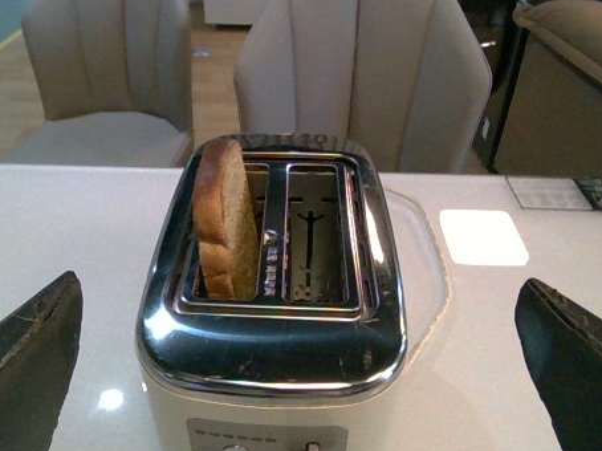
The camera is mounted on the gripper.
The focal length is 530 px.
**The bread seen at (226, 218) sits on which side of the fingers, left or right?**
left

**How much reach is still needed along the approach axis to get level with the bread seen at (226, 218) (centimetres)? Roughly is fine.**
20

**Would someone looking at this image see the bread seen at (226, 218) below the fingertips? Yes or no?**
no

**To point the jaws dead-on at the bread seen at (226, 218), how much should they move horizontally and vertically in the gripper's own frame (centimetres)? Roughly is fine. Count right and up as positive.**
[-3, -12]

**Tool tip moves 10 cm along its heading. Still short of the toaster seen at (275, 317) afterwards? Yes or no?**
yes

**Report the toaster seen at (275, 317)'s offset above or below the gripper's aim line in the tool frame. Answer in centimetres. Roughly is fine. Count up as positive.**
-14

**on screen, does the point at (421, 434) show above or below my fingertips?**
below

